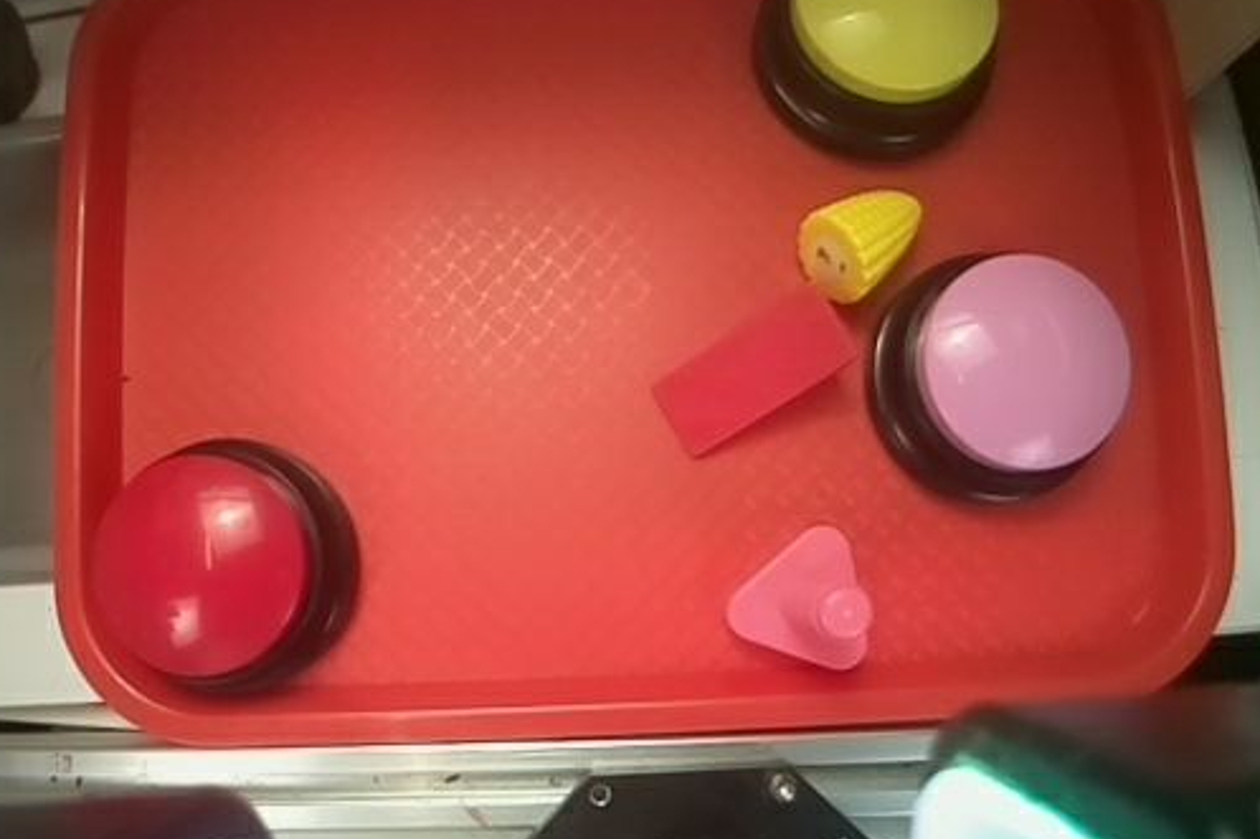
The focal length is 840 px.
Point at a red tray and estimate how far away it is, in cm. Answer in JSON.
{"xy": [427, 201], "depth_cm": 30.6}
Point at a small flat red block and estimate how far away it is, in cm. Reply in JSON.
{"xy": [754, 376], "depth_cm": 28.9}
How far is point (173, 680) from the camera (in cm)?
29.1
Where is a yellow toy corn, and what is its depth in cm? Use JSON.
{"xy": [858, 242], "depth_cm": 27.3}
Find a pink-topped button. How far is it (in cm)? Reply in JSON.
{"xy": [1015, 371], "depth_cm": 26.8}
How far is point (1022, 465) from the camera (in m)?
0.267
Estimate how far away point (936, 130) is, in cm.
29.8
